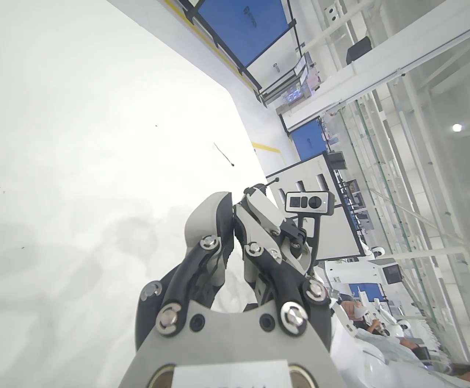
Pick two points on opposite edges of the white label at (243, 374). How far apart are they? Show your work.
Physical size ≈ 3.3 cm
Opposite edges: (173, 374), (289, 374)
Apparent size = 289 - 173 = 116 px
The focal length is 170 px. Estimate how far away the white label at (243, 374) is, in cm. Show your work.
Distance = focal length · physical size / apparent size = 170 · 3.3 / 116 = 4.8 cm
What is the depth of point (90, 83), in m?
0.21
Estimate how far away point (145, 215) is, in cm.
22.4
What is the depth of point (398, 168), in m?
3.39
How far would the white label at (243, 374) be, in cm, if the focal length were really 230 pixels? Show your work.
Distance = focal length · physical size / apparent size = 230 · 3.3 / 116 = 6.5 cm
